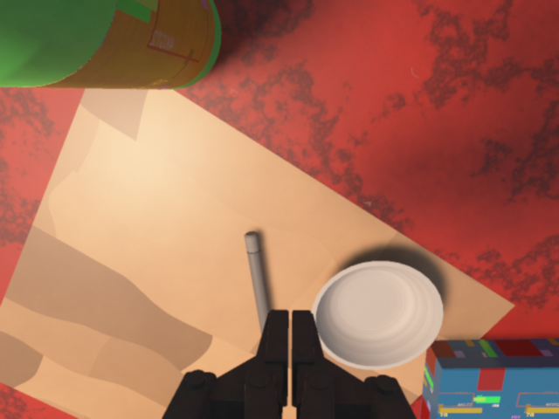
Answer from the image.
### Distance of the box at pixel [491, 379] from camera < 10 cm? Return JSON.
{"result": false}

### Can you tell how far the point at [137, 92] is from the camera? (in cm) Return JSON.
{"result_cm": 19.3}

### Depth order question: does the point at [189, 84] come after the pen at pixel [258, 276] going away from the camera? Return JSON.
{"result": false}

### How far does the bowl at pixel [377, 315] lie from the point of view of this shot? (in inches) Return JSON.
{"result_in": 9.1}

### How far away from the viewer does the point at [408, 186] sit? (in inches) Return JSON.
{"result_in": 8.0}

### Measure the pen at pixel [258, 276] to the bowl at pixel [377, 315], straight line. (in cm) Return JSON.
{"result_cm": 8.7}

